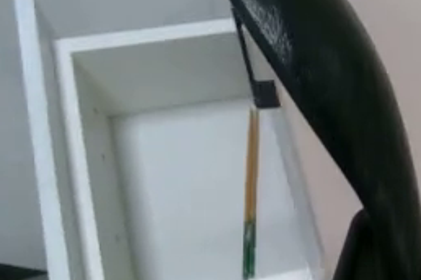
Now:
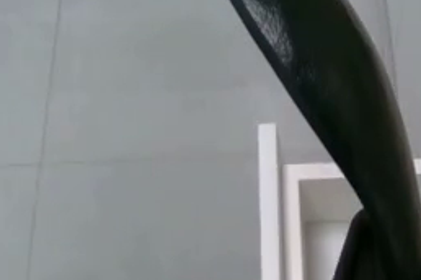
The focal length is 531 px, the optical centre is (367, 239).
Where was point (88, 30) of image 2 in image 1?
out of view
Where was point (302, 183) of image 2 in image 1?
[77, 58]
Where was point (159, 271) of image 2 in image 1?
out of view
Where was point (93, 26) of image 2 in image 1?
out of view
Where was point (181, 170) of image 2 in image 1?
[8, 119]
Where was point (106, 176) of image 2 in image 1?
out of view
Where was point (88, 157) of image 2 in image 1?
out of view
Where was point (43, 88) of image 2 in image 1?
out of view
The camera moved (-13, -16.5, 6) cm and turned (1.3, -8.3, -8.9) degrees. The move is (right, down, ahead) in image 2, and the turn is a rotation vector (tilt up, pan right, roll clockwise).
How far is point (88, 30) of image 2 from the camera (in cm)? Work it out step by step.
Same point in image 1: out of view, so can't triangulate
Depth ≈ 114.3 cm
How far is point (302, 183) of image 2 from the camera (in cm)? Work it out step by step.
Same point in image 1: (77, 58)
Lens distortion: small
With the camera's turn undone = (77, 58) rotated by (-1.3, 8.3, 8.9) degrees = (199, 48)
Disparity in y = 48 − 183 = -135 px
Pixels from centre = 48 − 239 = -191 px
Depth = (focal length × move down − pixels from centre × move ahead) / disparity = (531 × (-16.5) − (-191) × 6) / (-135) = (-8761.5 − (-1146)) / (-135) = -7615.5 / (-135) = 56.4 cm
